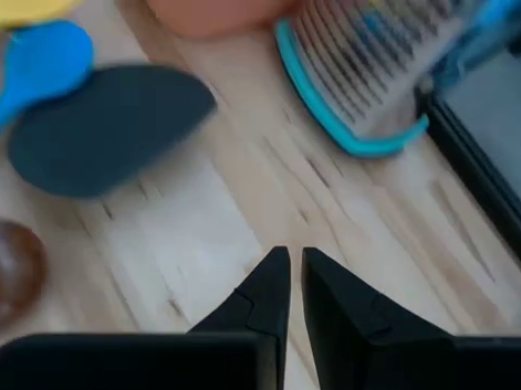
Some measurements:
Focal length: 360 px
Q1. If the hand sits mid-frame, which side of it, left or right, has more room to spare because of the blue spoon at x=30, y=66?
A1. right

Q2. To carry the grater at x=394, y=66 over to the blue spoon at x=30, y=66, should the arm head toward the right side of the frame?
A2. no

